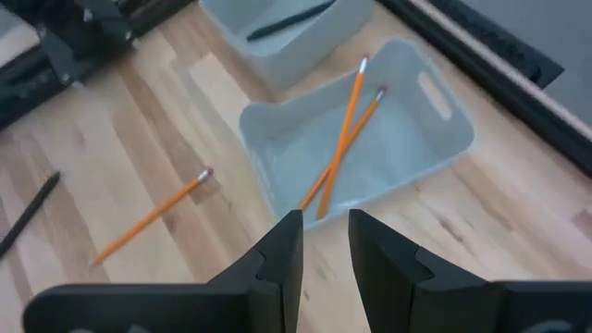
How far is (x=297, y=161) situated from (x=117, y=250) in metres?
0.241

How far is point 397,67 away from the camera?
0.329 metres

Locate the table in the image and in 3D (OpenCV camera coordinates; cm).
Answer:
(110, 139), at (-25.9, -4.0, 41.3)

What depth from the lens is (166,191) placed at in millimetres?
376

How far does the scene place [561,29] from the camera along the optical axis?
0.724m

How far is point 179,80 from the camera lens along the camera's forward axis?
42.7cm

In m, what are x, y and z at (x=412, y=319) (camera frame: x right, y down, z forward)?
(0.023, 0.031, 0.061)

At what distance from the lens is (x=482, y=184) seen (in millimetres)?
324

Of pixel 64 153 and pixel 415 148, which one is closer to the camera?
pixel 415 148

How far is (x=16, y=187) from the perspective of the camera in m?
0.410

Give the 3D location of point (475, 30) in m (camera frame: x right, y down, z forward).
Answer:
(0.412, -0.319, 0.690)

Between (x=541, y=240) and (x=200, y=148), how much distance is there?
1.290 ft

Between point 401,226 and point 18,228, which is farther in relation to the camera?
point 18,228

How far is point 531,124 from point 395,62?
0.168 metres

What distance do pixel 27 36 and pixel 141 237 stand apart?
0.421m

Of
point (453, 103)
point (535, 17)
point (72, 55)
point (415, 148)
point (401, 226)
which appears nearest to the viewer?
point (453, 103)

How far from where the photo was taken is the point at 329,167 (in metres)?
0.347

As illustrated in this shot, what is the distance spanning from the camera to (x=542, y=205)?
0.309m
